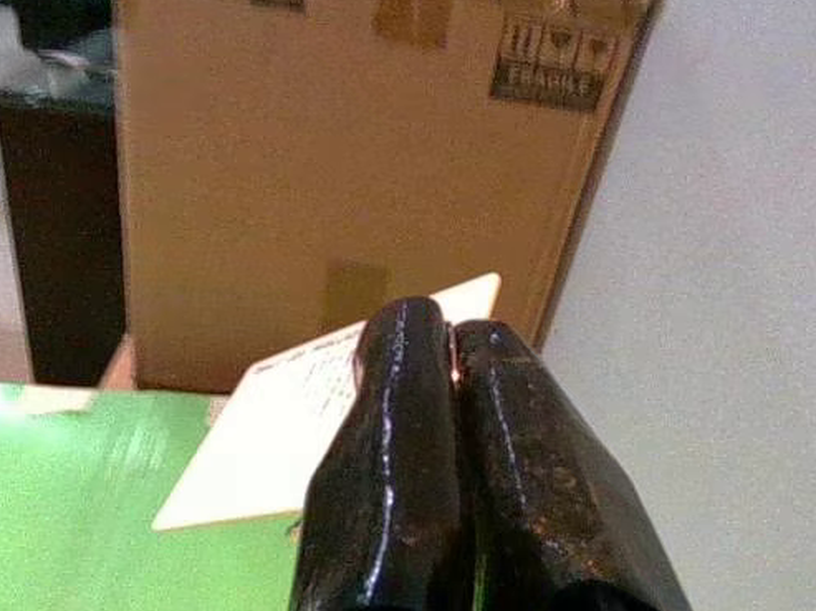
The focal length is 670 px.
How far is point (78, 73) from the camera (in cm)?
89.8
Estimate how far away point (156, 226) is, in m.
0.458
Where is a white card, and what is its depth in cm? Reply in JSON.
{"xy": [254, 466], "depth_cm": 14.9}
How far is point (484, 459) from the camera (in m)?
0.068
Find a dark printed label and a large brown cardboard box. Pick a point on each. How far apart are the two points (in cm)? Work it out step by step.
Dark printed label: pixel (552, 65), depth ≈ 42.9 cm
Large brown cardboard box: pixel (364, 106), depth ≈ 42.9 cm
Offset across the image ≈ 12.2 cm
Depth offset = 42.9 − 42.9 = 0.0 cm
Distance = √(offset across the image² + depth offset²) = √(12.2² + 0.0²) = 12.2 cm
